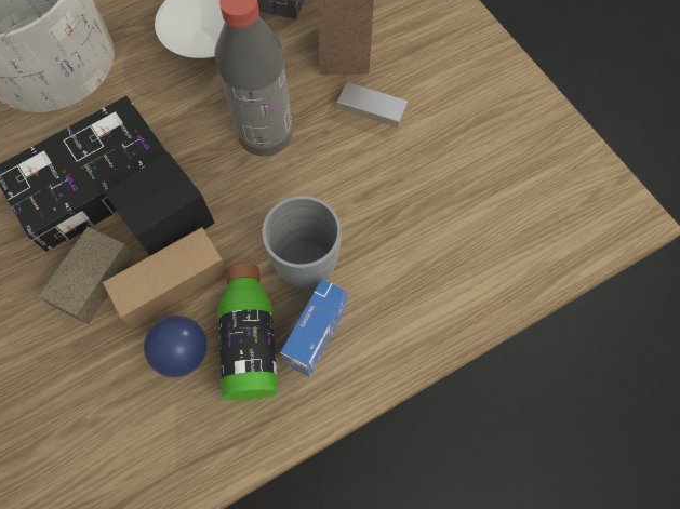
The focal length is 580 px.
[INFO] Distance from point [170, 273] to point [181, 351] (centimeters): 8.0 centimetres
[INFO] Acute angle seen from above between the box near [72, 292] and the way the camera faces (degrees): 26°
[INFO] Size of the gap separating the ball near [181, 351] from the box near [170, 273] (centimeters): 2.1 centimetres
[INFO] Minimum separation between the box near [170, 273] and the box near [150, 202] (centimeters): 0.8 centimetres
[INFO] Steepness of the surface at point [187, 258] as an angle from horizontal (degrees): 0°
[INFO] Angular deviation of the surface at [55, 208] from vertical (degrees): 90°
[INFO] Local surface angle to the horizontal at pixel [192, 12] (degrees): 45°
